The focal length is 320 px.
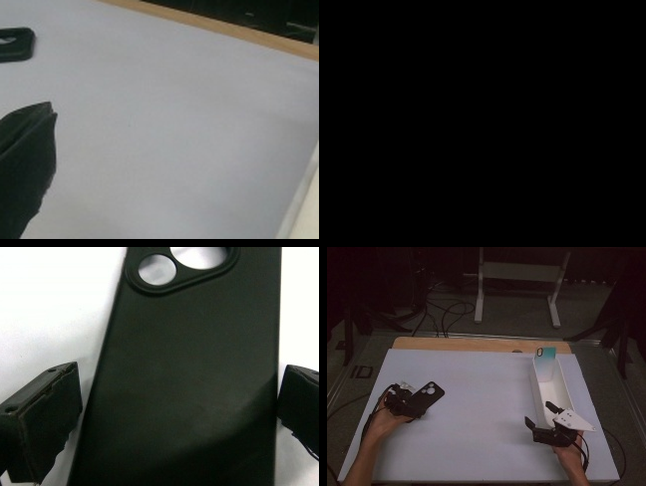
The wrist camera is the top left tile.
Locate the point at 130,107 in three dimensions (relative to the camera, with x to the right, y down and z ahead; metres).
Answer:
(-0.028, -0.012, 0.308)

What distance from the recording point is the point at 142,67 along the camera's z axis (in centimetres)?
37.0

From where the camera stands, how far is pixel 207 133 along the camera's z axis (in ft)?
0.918

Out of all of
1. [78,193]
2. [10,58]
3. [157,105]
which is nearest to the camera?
[78,193]

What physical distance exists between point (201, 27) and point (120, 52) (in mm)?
182

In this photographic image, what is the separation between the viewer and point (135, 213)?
0.215m

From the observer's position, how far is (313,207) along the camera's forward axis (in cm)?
21.9

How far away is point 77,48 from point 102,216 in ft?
0.844

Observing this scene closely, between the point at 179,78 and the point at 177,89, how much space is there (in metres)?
0.023

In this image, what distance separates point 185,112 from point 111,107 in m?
0.071

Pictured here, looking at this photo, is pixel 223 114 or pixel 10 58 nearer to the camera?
pixel 223 114

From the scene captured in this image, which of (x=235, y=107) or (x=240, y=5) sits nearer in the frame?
(x=235, y=107)

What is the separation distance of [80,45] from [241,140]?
25.1 centimetres

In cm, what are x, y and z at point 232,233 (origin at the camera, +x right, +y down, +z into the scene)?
(4.6, 7.1, 20.5)

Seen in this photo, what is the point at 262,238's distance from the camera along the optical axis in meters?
0.203

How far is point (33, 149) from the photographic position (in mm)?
79

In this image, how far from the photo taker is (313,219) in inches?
8.35

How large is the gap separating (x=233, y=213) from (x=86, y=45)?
0.293 metres

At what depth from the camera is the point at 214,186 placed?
234mm

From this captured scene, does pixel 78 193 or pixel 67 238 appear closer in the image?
pixel 67 238

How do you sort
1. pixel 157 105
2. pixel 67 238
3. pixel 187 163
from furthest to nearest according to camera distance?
pixel 157 105, pixel 187 163, pixel 67 238

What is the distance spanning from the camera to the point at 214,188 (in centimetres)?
23.3

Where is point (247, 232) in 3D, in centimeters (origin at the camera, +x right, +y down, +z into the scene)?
(5.5, 7.1, 20.6)
